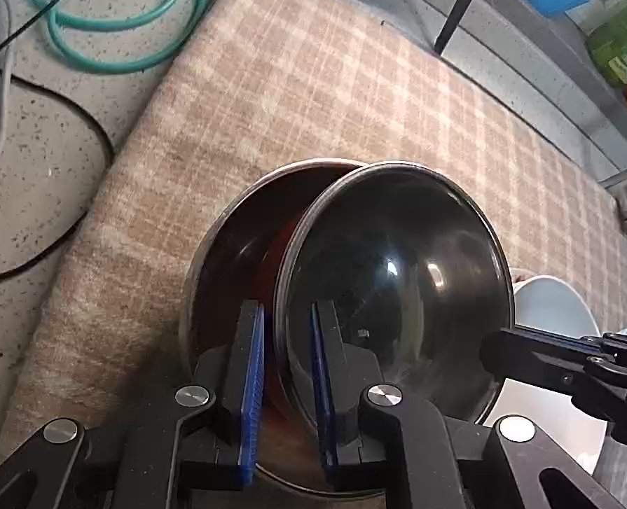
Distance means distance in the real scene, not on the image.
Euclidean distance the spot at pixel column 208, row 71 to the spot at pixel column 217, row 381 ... 21.1 cm
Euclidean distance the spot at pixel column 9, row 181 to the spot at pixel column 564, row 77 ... 65.8 cm
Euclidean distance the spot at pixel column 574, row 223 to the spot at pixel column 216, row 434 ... 46.5 cm
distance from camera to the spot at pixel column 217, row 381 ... 9.0 cm
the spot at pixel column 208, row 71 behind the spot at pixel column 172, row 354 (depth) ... 4.0 cm
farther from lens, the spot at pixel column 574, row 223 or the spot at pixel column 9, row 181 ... The spot at pixel column 574, row 223
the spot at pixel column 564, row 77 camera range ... 51.0 cm
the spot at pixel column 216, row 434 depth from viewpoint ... 7.8 cm
